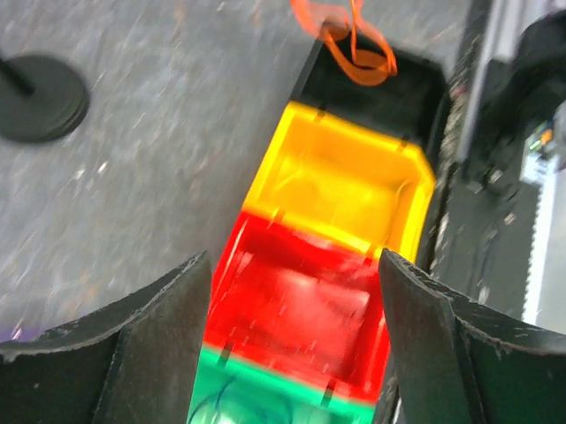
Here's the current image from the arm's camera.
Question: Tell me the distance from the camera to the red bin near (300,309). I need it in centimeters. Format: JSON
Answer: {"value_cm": 39.6}

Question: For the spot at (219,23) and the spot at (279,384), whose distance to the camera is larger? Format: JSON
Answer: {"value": "spot at (219,23)"}

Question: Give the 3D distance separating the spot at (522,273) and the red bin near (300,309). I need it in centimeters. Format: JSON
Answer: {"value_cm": 26.1}

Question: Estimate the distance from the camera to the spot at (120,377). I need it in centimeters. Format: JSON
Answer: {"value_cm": 7.4}

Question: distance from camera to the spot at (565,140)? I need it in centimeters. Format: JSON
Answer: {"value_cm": 48.5}

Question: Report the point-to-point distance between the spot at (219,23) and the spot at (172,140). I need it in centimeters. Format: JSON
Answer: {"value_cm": 18.1}

